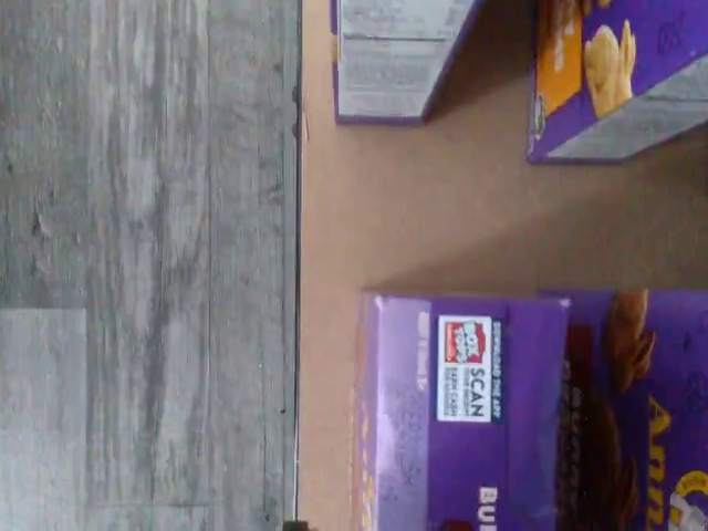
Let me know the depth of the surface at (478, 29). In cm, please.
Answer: Approx. 36.2 cm.
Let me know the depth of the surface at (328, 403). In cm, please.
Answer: Approx. 35.9 cm.
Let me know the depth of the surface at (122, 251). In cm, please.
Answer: Approx. 42.4 cm.
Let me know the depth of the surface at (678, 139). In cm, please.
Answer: Approx. 36.3 cm.
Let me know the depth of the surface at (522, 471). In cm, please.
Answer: Approx. 15.6 cm.
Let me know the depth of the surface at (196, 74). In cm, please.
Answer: Approx. 42.7 cm.
